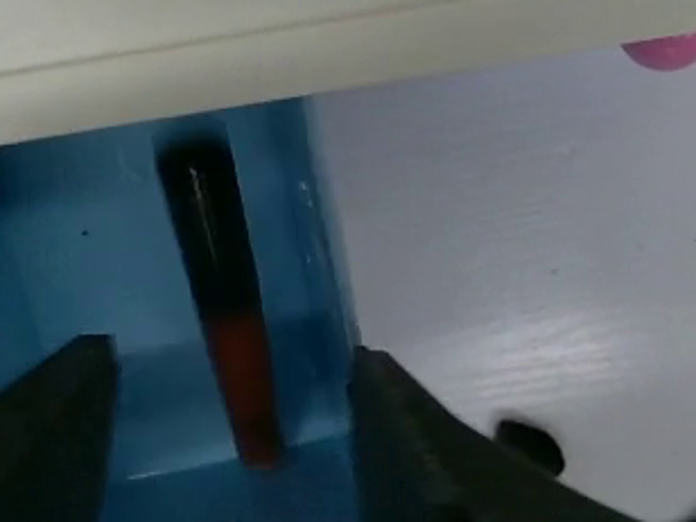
depth from camera for point (527, 416)
Answer in cm. Answer in JSON.
Answer:
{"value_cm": 33.3}
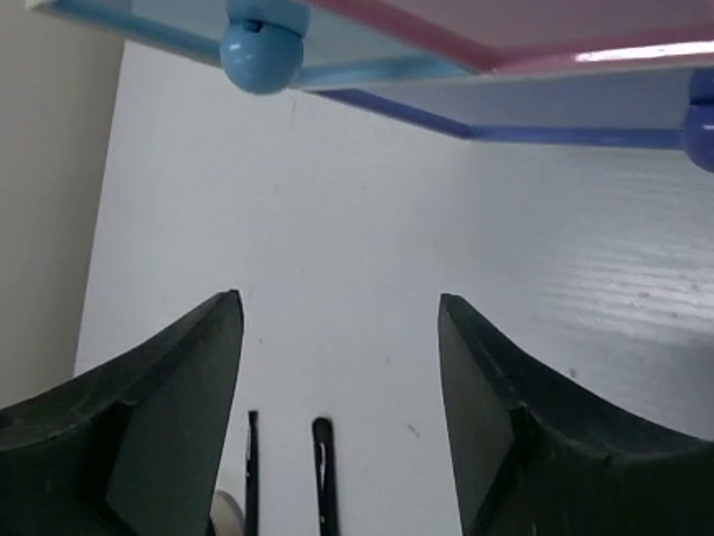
depth from camera for point (157, 152)
Answer in cm. Answer in JSON.
Answer:
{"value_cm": 49.8}
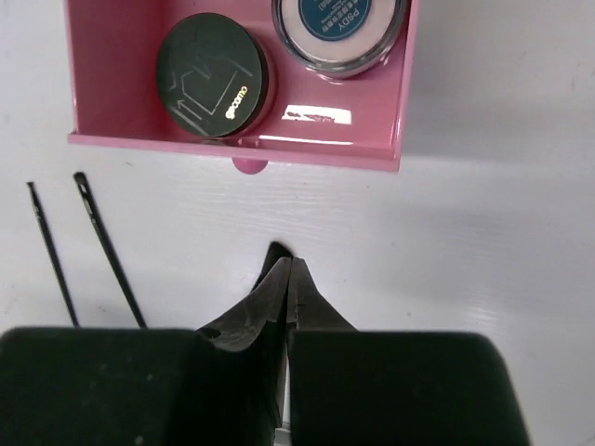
depth from camera for point (579, 245)
Answer in cm. Answer in JSON.
Answer:
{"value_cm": 26.7}
